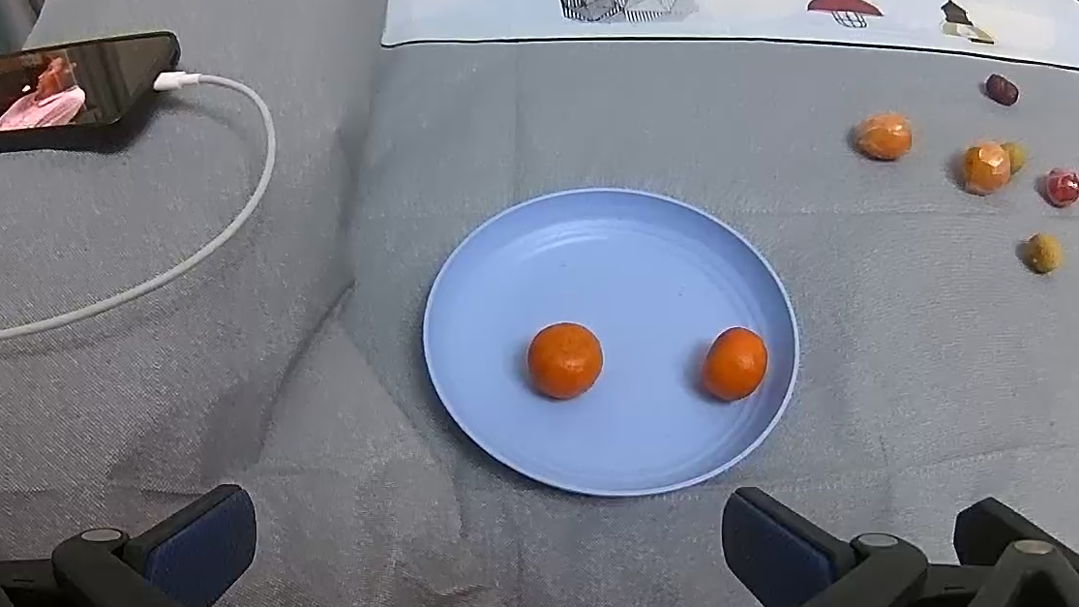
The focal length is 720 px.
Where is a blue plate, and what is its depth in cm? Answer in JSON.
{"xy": [657, 277], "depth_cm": 40.9}
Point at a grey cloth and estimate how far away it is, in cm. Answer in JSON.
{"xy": [958, 377], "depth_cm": 35.6}
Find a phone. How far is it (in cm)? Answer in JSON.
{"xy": [71, 93], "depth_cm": 29.4}
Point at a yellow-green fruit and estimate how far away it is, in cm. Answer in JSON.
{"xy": [1044, 255], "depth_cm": 38.7}
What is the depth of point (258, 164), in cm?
31.0
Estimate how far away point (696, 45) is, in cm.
56.3
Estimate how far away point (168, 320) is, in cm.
26.0
